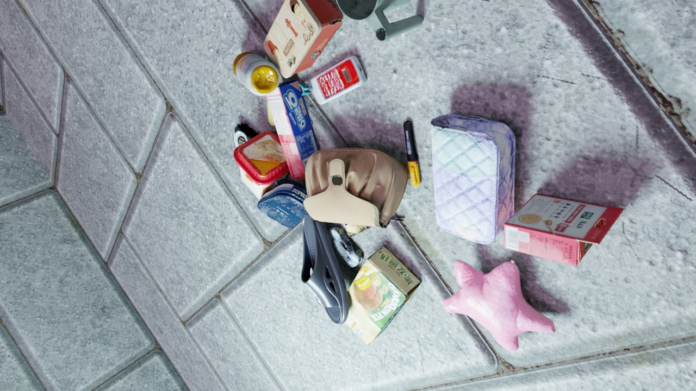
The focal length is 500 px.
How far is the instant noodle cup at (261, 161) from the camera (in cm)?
115.1
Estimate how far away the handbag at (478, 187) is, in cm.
79.8
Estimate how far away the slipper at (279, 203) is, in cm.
111.7
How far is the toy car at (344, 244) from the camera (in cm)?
113.3
